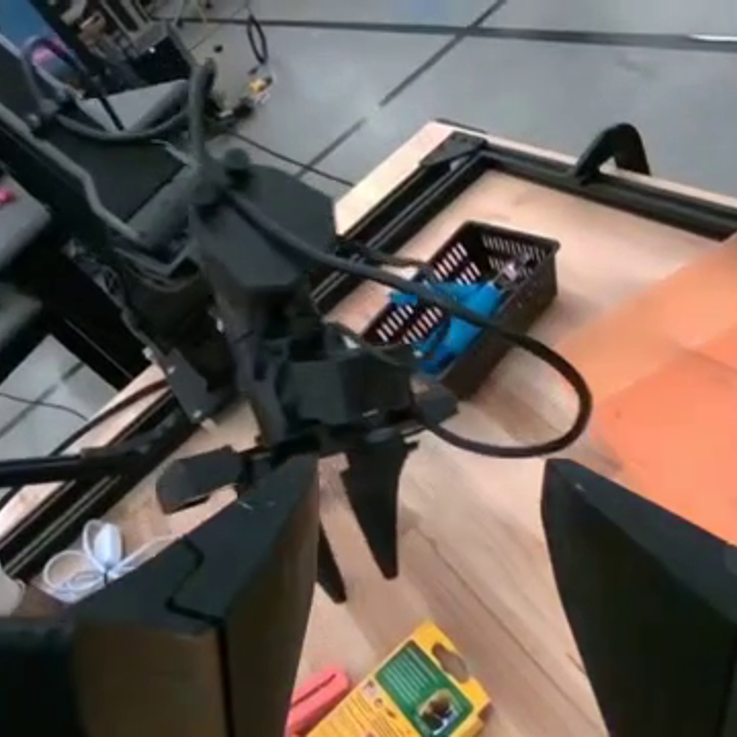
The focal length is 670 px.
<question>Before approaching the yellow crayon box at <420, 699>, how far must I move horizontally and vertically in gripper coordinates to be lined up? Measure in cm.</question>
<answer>right: 2.1 and down: 27.0</answer>
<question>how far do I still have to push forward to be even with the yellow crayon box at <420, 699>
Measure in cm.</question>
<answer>20.7</answer>
